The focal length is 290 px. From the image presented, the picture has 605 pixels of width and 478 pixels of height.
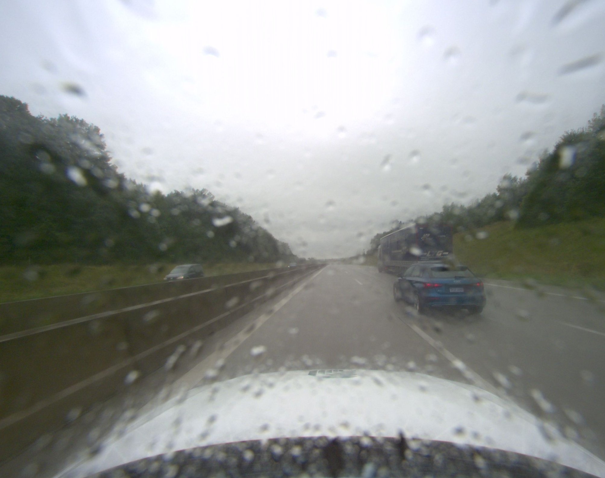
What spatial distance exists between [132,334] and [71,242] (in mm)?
51815

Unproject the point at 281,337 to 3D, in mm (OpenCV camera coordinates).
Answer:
(-382, 1922, 5667)

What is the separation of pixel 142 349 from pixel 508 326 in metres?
6.51

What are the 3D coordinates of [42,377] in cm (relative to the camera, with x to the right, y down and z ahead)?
(-237, 128, 285)

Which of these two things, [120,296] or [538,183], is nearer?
[120,296]

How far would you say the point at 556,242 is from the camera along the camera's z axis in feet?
79.4

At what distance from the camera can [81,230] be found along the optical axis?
152 feet

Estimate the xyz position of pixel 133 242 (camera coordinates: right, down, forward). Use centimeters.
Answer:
(-3190, 87, 5939)

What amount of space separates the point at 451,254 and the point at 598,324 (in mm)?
13266

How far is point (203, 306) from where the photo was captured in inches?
243

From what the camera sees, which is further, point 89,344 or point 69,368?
point 89,344

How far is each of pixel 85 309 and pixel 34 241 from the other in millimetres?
43403

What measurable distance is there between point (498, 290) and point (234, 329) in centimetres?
568

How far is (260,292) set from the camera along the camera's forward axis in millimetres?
10880

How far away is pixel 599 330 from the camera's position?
17.1ft

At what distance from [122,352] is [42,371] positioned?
1.03m

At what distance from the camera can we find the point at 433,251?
1841cm

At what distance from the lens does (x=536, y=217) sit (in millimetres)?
31808

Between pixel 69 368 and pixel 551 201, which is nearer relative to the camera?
pixel 69 368

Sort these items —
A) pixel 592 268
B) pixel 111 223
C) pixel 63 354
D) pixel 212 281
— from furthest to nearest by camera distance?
pixel 111 223 > pixel 592 268 > pixel 212 281 > pixel 63 354

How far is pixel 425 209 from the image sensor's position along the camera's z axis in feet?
61.4

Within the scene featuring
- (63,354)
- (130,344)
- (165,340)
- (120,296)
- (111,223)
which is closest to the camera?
(63,354)

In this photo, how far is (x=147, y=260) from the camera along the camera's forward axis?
6137cm
